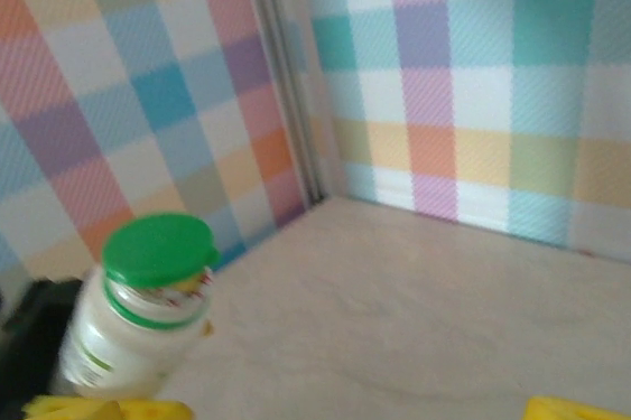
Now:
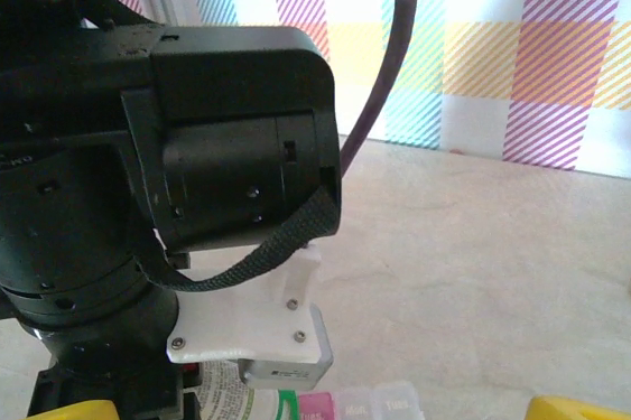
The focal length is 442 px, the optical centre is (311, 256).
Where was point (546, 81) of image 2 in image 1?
out of view
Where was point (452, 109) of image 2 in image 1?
[581, 213]
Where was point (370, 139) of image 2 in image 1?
[494, 232]
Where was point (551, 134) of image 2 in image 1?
out of view
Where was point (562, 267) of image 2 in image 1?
out of view
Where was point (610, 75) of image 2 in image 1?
out of view
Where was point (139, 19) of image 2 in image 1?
moved
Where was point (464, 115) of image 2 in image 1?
[595, 220]
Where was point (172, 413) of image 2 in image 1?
out of view
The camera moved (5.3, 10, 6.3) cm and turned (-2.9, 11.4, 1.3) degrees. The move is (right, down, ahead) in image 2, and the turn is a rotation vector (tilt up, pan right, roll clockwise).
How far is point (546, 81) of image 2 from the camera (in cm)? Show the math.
Same point in image 1: out of view, so can't triangulate
Depth ~ 50.3 cm
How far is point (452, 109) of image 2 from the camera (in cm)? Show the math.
Same point in image 1: (581, 213)
Lens distortion: small
Corrected for the turn = (581, 213) rotated by (2.9, -11.4, -1.3) degrees = (472, 191)
Disparity in y = 191 - 109 = 82 px
Pixels from centre = 191 - 256 = -65 px
Depth = (focal length * move down - pixels from centre * move ahead) / disparity = (442 * 10 - (-65) * 6.3) / 82 = (4420 - (-409.5)) / 82 = 4829.5 / 82 = 58.9 cm
